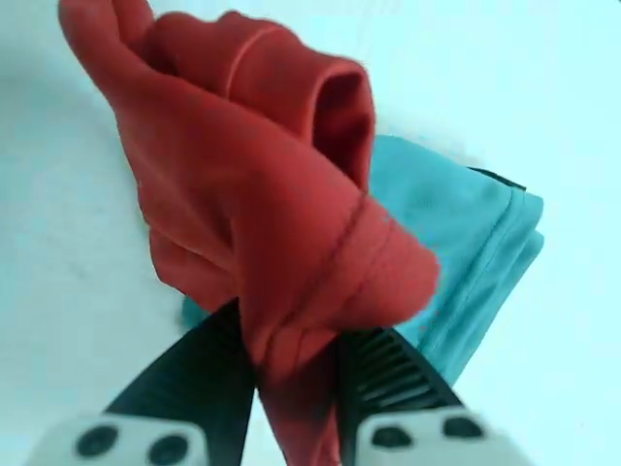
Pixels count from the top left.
Would you say the spot at (535, 430) is behind the spot at (427, 102), depth-wise, from the camera's view? (Y/N)
=> Y
Work out how far the spot at (594, 105) is from the spot at (427, 102). Use centimeters.
=> approx. 13.0 centimeters
From the spot at (552, 428), how far is the spot at (512, 141), in centimeters?
=> approx. 21.5 centimeters
distance camera the spot at (564, 73)
Use centimeters.
=> approx. 30.2 centimeters
Distance from camera to the spot at (552, 428): does it exceed 20 centimeters? (Y/N)
=> Y
Give me the direct distance from the spot at (535, 430) to the spot at (564, 73). Use centimeters.
=> approx. 25.7 centimeters
